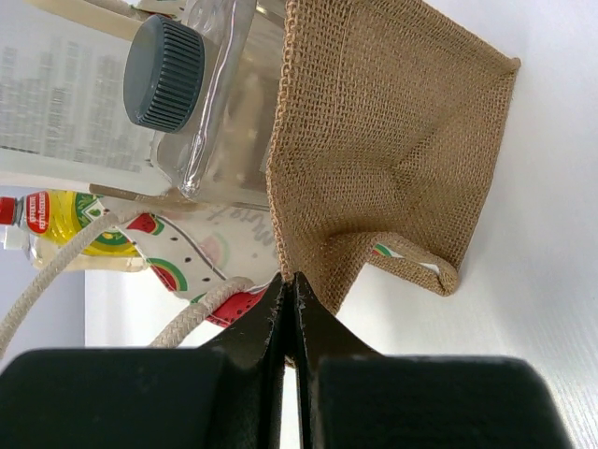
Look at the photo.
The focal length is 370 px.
[request] Compare the depth of the dark grey cap located at (163,76) and the bag located at (392,140); which is closer to the camera? Format: JSON
[reply] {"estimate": "dark grey cap"}
[request] If I'm looking through this camera, how far away is pixel (509,113) (cm)? Format: JSON
[reply] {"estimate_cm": 20.2}
[request] From this vantage point, how far off is pixel (408,323) (cm)? Format: JSON
[reply] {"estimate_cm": 23.7}
[request] Does pixel (54,303) lie beyond 200 cm of the camera? Format: JSON
[reply] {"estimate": false}
